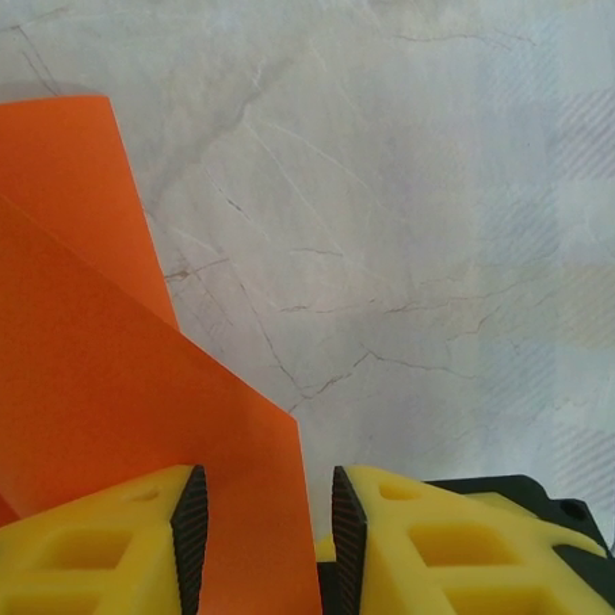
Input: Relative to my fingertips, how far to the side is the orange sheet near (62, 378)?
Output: From here, 3.3 cm to the left.
